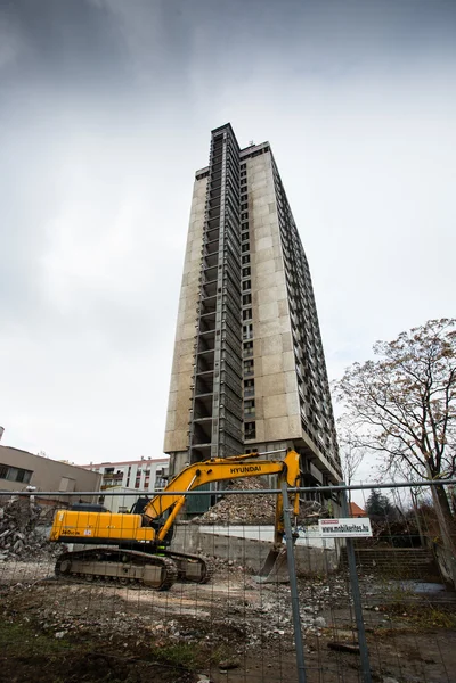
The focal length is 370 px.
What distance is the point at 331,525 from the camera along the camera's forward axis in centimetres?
459

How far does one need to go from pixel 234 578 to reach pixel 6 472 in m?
37.6

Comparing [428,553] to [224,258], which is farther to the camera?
[224,258]

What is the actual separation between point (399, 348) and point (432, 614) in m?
15.3

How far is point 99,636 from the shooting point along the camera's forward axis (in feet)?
19.8

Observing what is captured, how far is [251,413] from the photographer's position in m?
39.5

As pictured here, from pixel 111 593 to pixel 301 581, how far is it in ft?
21.9

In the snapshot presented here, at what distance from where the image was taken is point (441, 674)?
16.8ft

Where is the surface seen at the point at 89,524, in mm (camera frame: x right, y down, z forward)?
(-4571, 6039, 12070)

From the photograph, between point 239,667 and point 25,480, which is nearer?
point 239,667

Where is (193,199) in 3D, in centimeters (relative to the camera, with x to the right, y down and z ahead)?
(-549, -2242, 5778)

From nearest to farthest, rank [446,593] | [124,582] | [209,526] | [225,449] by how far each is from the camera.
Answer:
[446,593] < [124,582] < [209,526] < [225,449]

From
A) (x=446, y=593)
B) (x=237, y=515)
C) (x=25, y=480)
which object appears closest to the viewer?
(x=446, y=593)

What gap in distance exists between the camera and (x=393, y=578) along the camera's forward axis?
21.7 feet

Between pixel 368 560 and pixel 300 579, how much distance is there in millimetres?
8269

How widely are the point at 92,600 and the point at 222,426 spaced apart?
26.6 metres

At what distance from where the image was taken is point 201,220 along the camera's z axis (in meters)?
54.2

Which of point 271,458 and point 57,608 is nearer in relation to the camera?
point 57,608

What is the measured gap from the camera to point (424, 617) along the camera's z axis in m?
7.62

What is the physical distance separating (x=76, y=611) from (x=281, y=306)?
38.2 m

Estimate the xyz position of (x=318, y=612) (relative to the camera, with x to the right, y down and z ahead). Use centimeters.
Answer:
(217, 651, 876)

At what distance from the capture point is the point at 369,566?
662cm

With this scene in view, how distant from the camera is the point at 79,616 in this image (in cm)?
732
